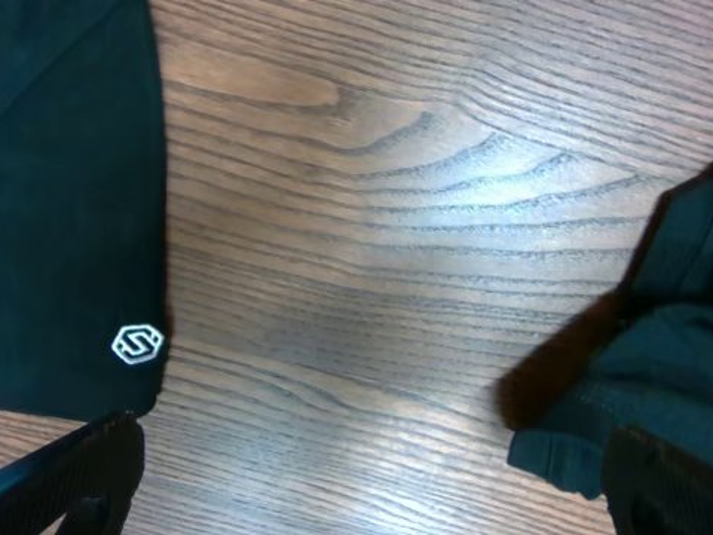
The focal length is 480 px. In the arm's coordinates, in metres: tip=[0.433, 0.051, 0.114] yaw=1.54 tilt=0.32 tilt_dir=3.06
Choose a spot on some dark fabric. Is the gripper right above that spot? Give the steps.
Dark fabric: at (75, 147)
Where the gripper would land: (370, 308)
Offset right in the image ~ -0.123 m
Offset up in the image ~ 0.068 m
Image right, in the arm's axes = (cos(yaw), sin(yaw)) = (cos(1.54), sin(1.54)) = (0.031, 1.000)
Image up, in the arm's axes = (-sin(yaw), cos(yaw)) = (-1.000, 0.031)
Move = offset right * image right + offset up * image up = -0.123 * (0.031, 1.000) + 0.068 * (-1.000, 0.031) = (-0.072, -0.121) m
New position = tip + move = (0.433, 0.051) + (-0.072, -0.121) = (0.361, -0.070) m
Length of the move = sqrt((-0.072)**2 + (-0.121)**2) = 0.141 m
Lined up (within 0.02 m)? 0.141 >= 0.02, so no
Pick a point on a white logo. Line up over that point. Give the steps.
White logo: at (138, 342)
Where the gripper would land: (370, 308)
Offset right in the image ~ -0.097 m
Offset up in the image ~ -0.012 m
Image right, in the arm's axes = (cos(yaw), sin(yaw)) = (cos(1.54), sin(1.54)) = (0.031, 1.000)
Image up, in the arm's axes = (-sin(yaw), cos(yaw)) = (-1.000, 0.031)
Move = offset right * image right + offset up * image up = -0.097 * (0.031, 1.000) + (-0.012) * (-1.000, 0.031) = (0.009, -0.097) m
New position = tip + move = (0.433, 0.051) + (0.009, -0.097) = (0.442, -0.046) m
Length of the move = sqrt(0.009**2 + (-0.097)**2) = 0.097 m
Lined up already (within 0.02 m)? 0.097 >= 0.02, so no
